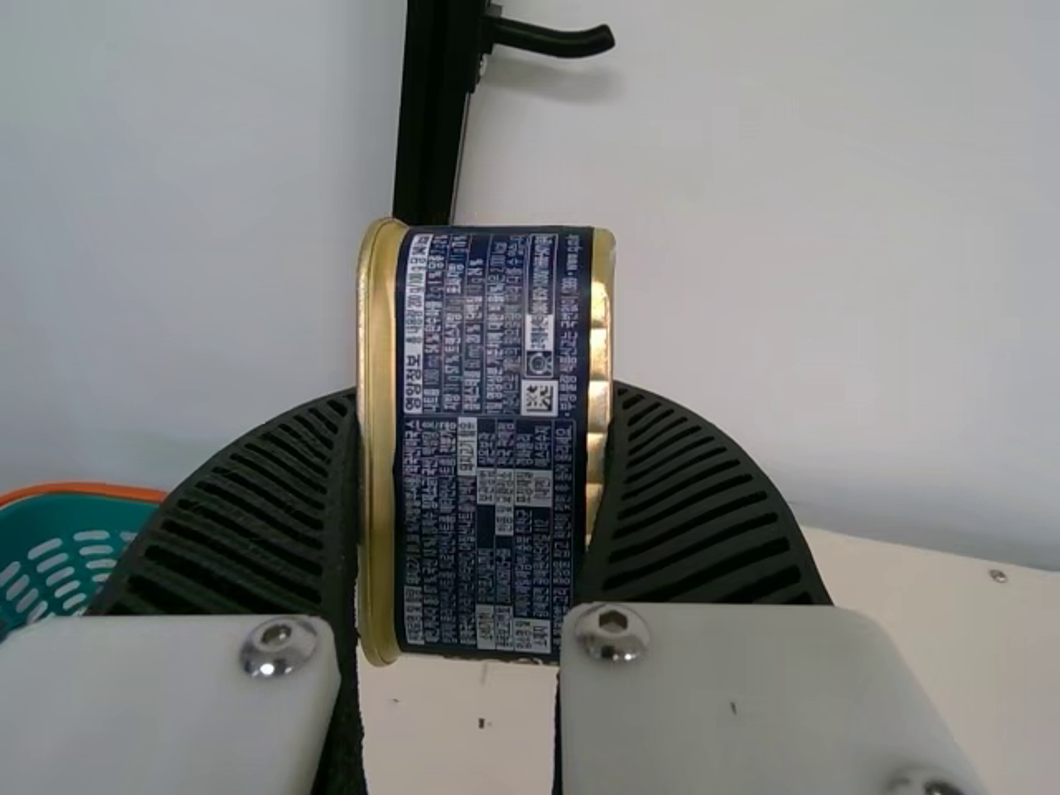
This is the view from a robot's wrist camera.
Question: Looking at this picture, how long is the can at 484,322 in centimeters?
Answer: 8 cm

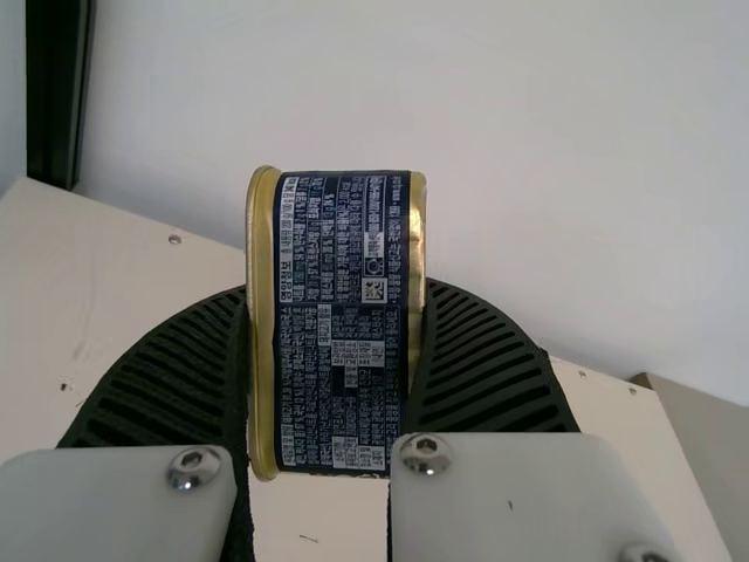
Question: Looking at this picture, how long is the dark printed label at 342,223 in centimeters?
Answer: 8 cm

